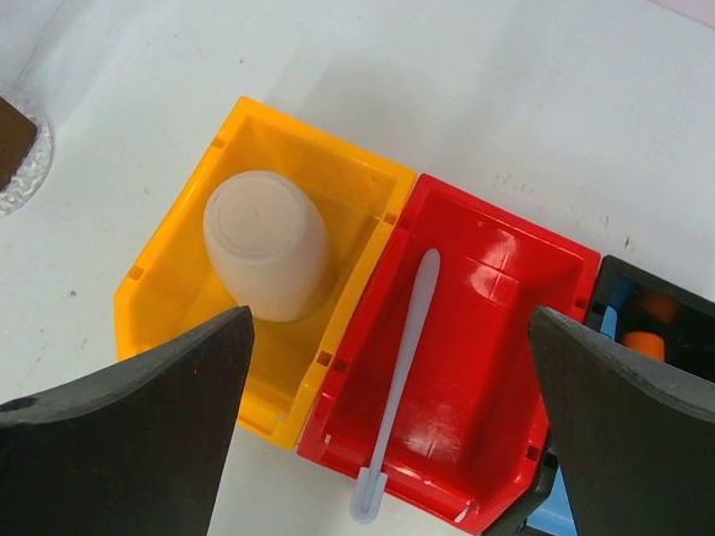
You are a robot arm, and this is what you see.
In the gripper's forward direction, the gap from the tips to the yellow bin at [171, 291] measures 3.5 inches.
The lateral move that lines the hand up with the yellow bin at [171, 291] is 5.3 inches left.
